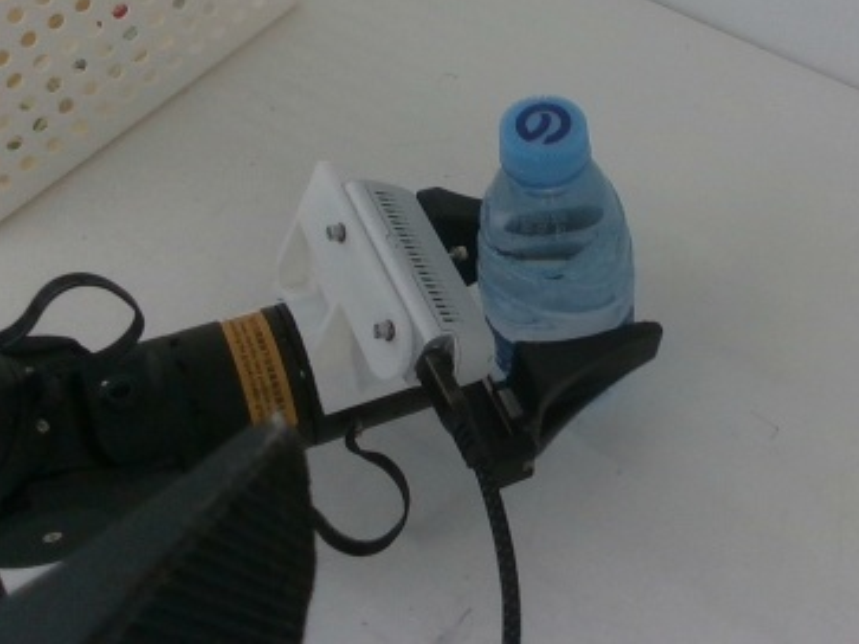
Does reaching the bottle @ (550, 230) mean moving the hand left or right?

left

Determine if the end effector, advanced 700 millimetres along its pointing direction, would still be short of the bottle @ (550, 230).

no

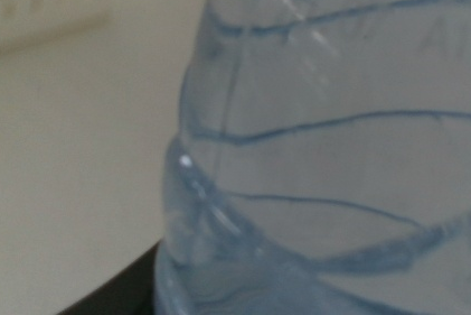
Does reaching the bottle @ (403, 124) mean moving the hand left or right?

right

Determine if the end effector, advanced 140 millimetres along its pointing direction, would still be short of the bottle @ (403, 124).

yes

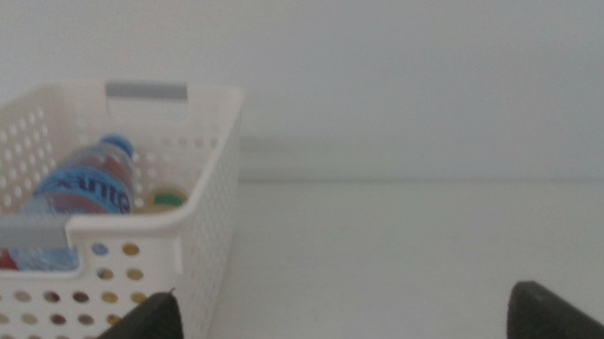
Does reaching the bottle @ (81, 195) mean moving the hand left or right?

left

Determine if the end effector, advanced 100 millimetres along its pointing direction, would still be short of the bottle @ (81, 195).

yes

